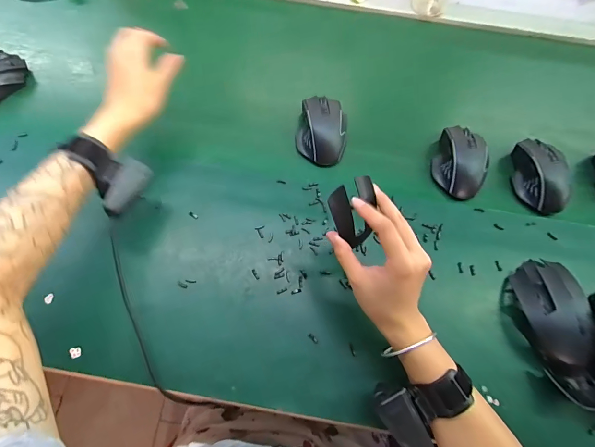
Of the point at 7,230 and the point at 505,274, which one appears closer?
the point at 7,230

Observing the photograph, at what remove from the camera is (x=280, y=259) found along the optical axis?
17.66 inches

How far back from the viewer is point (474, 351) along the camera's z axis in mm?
441

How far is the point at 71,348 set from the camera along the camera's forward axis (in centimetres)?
37.0

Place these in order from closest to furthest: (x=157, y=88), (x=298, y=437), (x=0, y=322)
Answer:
(x=0, y=322), (x=157, y=88), (x=298, y=437)

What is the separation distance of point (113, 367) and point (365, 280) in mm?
294

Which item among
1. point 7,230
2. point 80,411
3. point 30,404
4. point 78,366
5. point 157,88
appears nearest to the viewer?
point 30,404

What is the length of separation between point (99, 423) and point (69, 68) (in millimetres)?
925

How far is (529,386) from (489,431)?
0.11 metres

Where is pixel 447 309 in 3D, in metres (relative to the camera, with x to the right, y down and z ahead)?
(0.184, 0.108, 0.458)

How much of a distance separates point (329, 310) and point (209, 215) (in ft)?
0.65

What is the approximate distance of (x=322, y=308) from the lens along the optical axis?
0.43 m

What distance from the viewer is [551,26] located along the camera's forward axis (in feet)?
2.59

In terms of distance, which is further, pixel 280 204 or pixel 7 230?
pixel 280 204

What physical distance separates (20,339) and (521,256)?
0.58 metres

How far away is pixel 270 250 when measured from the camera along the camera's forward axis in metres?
0.45

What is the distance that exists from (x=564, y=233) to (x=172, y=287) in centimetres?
53.8

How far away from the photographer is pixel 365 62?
86.8 centimetres

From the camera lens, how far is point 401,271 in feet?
1.09

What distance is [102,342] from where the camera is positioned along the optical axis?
0.38 metres

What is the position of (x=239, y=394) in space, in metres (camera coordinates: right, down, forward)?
(-0.069, 0.197, 0.395)

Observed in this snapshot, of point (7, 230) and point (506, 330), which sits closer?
point (7, 230)

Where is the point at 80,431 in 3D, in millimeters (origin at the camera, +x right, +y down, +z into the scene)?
(-602, 576, 902)
